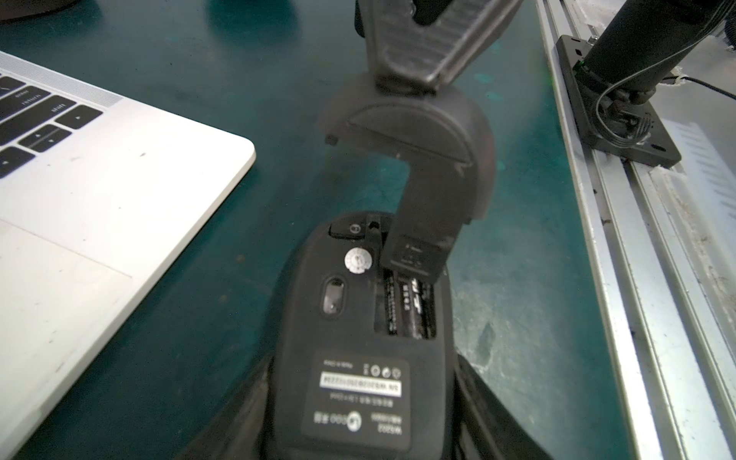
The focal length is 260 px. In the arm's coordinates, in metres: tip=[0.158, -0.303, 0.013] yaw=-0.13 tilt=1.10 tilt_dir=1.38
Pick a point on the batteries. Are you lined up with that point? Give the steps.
Batteries: pixel (406, 306)
Going straight down, the gripper lands at: (364, 369)
Gap right in the image ≈ 0.011 m
Gap up in the image ≈ 0.014 m
Image right, in the arm's axes = (cos(yaw), sin(yaw)) = (cos(-0.13), sin(-0.13)) = (0.992, -0.130)
Image up, in the arm's axes = (-sin(yaw), cos(yaw)) = (0.130, 0.992)
Move = gap right × image right + gap up × image up = 0.011 × (0.992, -0.130) + 0.014 × (0.130, 0.992) = (0.013, 0.012) m
New position = tip + move = (0.158, -0.303) + (0.013, 0.012) = (0.171, -0.291) m
Distance to move = √(0.013² + 0.012²) = 0.018 m
Lined up (within 0.02 m)? 0.018 < 0.02, so yes
